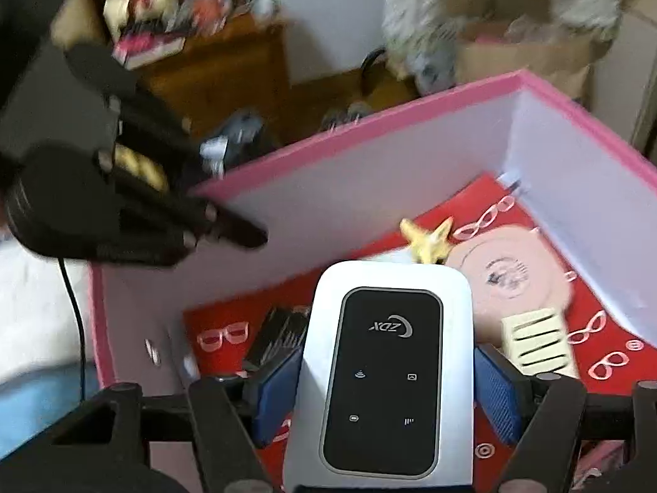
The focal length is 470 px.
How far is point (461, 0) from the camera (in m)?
1.253
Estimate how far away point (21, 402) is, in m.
0.481
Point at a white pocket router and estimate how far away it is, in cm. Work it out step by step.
Pixel: (386, 385)
Opposite edges: (300, 376), (473, 379)
Apparent size = sqrt((473 - 300)**2 + (379 - 376)**2) = 173 px
True size ~ 5.0 cm
Depth = focal length * true size / apparent size = 470 * 5.0 / 173 = 13.6 cm
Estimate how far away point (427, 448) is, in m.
0.114
